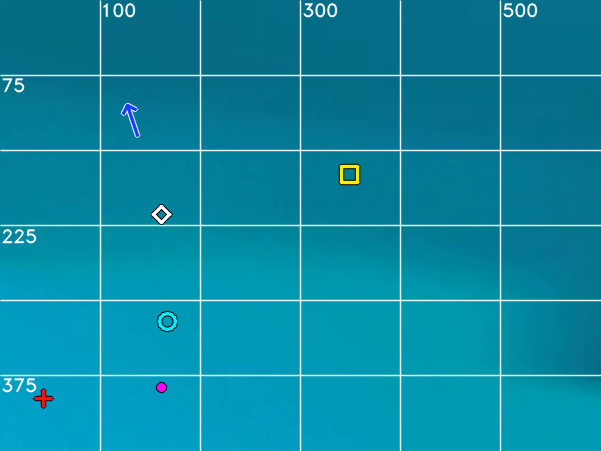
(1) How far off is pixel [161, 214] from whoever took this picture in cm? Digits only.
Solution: 10.8
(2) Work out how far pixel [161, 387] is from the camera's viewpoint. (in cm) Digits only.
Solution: 11.9
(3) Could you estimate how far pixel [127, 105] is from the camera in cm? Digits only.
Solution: 10.2
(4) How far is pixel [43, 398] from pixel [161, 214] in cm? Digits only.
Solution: 3.6
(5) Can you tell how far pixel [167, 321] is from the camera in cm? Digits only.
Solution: 11.5
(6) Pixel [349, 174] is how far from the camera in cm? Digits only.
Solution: 10.5
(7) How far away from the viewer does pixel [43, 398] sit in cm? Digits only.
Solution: 12.1
